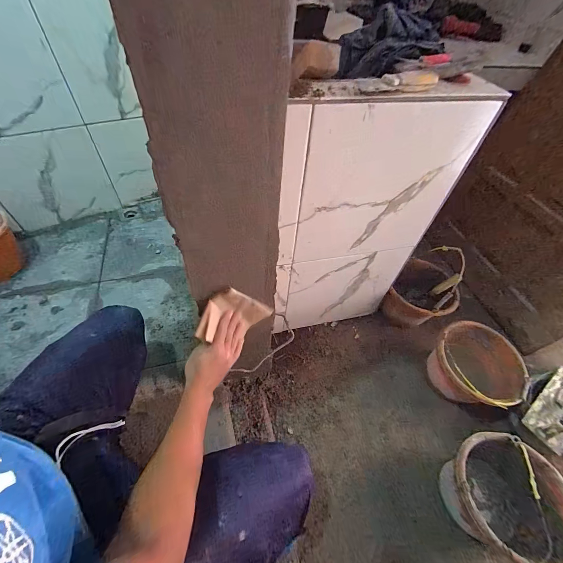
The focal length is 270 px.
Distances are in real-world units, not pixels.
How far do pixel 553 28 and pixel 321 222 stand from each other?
1567 mm

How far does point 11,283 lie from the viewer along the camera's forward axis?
3.453ft

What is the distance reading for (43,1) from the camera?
2.752 ft

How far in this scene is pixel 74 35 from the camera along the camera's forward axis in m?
0.917

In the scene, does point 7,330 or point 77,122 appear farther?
point 77,122

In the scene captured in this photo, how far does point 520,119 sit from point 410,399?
1.263 m

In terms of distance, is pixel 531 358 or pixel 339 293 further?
pixel 531 358

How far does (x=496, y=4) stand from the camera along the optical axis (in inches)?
55.94

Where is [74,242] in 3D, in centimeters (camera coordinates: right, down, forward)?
(-92.6, -17.4, 122.5)

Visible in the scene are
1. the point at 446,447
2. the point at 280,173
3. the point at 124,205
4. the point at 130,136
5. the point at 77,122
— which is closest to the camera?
the point at 280,173

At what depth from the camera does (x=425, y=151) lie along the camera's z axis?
599 mm

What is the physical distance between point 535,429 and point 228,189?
3.597ft

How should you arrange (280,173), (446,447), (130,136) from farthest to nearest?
(130,136) > (446,447) > (280,173)

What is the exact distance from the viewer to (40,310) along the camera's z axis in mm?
978

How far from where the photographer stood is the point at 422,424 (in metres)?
0.974

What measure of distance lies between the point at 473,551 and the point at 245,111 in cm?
123.5

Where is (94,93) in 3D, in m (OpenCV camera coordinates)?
(-0.717, -0.718, 1.048)

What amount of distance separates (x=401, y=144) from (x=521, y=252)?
3.366 feet

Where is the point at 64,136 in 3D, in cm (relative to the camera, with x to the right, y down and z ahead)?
(-86.4, -57.5, 108.8)

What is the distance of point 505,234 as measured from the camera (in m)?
1.240

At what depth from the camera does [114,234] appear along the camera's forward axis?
1256mm

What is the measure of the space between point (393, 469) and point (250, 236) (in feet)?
2.910

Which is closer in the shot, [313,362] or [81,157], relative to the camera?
[313,362]
